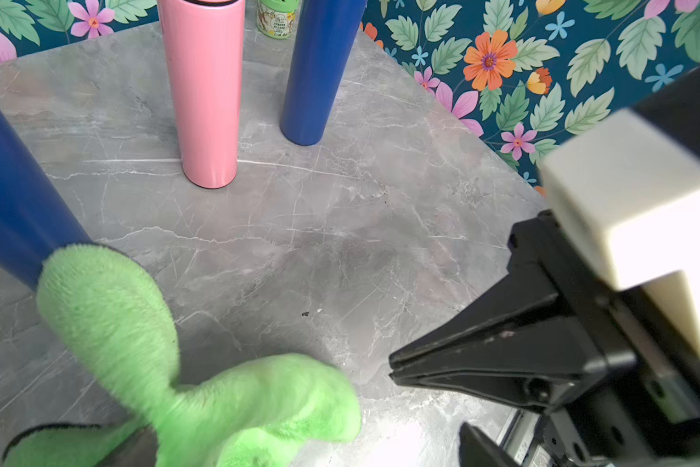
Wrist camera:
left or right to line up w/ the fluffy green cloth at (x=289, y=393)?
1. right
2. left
2
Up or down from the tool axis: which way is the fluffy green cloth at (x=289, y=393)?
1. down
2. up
1
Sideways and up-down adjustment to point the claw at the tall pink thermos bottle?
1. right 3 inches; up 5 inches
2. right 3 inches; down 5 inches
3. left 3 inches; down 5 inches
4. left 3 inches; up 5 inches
4
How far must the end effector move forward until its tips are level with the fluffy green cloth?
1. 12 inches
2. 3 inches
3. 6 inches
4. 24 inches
2
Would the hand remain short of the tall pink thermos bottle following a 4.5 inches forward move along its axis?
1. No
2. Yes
2
